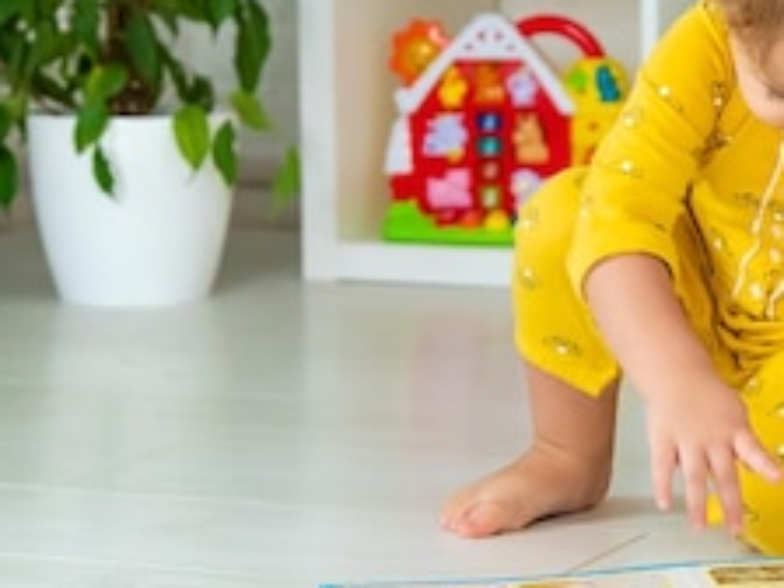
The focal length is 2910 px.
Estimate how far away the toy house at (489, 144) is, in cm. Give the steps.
Endpoints: (395, 94), (626, 93)
Actual size ≈ 25.2 cm
Size in pixels = √((626 − 395)² + (94 − 93)²) = 231 px
Depth = focal length × actual size / size in pixels = 2910 × 25.2 / 231 = 317.5 cm
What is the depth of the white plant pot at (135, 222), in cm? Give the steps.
Endpoints: (31, 203), (233, 203)
Actual size ≈ 20.6 cm
Size in pixels = 233 − 31 = 202 px
Depth = focal length × actual size / size in pixels = 2910 × 20.6 / 202 = 296.8 cm
